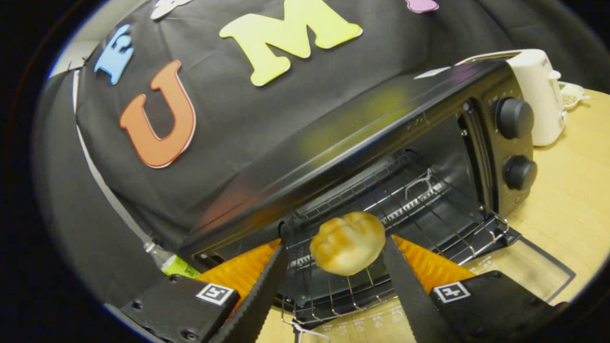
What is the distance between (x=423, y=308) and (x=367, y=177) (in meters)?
0.297

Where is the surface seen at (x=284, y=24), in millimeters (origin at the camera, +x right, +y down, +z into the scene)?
(-81, -472, 438)

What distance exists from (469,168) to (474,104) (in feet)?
0.257

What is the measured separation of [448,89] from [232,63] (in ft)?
1.780

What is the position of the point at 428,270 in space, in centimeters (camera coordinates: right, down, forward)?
(6.3, 6.2, 8.3)

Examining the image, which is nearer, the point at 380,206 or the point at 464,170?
the point at 464,170

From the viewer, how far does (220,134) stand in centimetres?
49.3

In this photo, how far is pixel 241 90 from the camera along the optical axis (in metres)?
0.475

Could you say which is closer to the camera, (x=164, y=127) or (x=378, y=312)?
(x=378, y=312)

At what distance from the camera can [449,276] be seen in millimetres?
73

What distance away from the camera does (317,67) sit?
0.454 meters

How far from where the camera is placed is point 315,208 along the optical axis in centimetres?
35.1

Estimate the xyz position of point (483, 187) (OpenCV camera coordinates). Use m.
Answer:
(0.158, 0.019, 0.133)

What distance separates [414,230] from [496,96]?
0.189 meters

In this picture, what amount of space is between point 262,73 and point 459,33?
68.4 centimetres

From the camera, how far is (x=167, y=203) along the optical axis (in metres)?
0.530

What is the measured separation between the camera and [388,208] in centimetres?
26.8

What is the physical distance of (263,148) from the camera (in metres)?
0.491

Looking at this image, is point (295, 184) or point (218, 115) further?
point (218, 115)

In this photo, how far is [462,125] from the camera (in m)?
0.119

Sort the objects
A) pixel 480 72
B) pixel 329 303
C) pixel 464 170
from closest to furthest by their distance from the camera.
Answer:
pixel 480 72, pixel 464 170, pixel 329 303

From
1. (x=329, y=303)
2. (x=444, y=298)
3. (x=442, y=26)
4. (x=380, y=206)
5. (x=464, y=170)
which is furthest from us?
(x=442, y=26)

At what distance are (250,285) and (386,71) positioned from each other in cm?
55.6
